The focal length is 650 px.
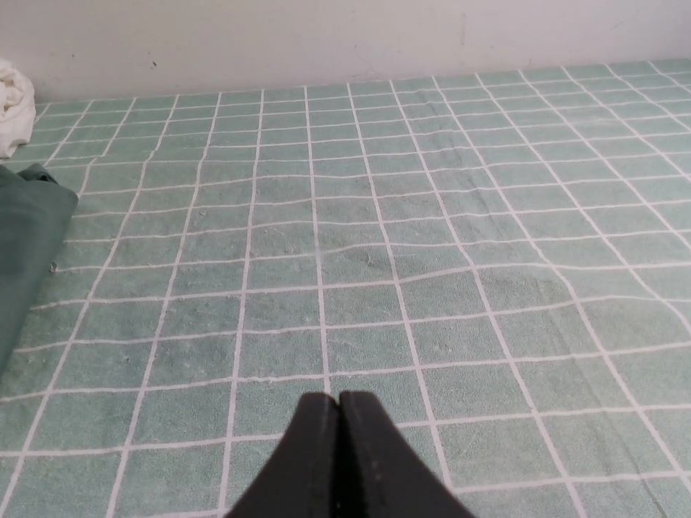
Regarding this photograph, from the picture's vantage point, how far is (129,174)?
22.04 inches

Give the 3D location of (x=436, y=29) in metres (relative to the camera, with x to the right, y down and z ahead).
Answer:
(0.098, -0.249, 0.720)

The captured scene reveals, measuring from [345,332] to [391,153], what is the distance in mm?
252

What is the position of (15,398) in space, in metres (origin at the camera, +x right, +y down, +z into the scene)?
(-0.171, 0.073, 0.331)

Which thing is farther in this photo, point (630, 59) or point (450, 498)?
point (630, 59)

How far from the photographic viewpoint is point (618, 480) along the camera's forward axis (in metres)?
0.283

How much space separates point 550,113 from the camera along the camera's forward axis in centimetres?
64.3

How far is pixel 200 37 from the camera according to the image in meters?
0.707

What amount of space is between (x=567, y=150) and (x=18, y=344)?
0.453 m

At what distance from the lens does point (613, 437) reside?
303mm

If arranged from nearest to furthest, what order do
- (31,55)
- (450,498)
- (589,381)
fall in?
(450,498) → (589,381) → (31,55)

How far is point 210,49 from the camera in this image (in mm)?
716

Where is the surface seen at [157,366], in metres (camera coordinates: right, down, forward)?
(-0.102, 0.059, 0.350)

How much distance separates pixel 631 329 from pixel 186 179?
35.9 centimetres

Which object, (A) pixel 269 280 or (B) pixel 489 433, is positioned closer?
(B) pixel 489 433

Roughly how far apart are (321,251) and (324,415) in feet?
1.128

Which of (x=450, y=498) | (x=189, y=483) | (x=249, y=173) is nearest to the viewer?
(x=450, y=498)

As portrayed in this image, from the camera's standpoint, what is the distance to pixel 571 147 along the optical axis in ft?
1.898

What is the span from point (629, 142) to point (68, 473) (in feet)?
1.674

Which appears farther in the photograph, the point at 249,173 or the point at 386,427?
the point at 249,173

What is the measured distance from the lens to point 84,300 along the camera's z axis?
40.3 centimetres

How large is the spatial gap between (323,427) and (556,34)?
28.77 inches

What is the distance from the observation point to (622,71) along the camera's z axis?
74.0 cm
